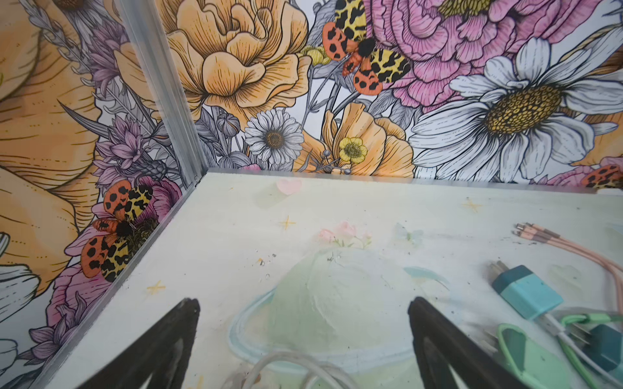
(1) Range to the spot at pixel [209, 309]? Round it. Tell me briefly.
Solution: 26 cm, roughly.
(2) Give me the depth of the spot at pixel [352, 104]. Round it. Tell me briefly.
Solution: Approximately 41 cm.
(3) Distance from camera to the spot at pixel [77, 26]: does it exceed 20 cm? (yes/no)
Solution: yes
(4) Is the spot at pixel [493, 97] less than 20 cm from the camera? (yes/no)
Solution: no
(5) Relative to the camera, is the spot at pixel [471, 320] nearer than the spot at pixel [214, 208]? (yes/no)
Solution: yes
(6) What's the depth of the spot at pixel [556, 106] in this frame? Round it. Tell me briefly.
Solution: 37 cm from the camera.
